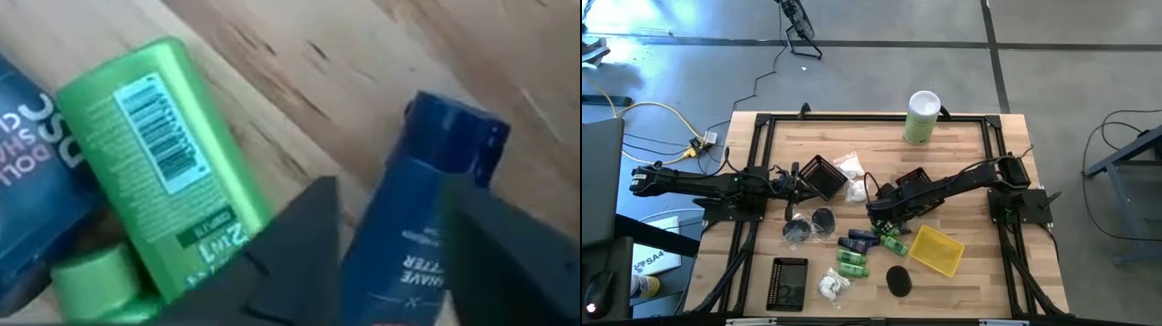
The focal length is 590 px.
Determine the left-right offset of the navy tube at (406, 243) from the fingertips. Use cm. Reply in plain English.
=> For the fingers to line up with the navy tube at (406, 243), the hand should shift 0.7 cm to the right.
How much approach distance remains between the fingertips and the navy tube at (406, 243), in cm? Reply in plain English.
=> The axial distance from the jaws to the navy tube at (406, 243) is 4.0 cm.
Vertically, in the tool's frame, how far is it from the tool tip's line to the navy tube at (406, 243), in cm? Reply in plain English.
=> The up/down offset of the navy tube at (406, 243) from the tool axis, in the tool frame, is 3.9 cm down.
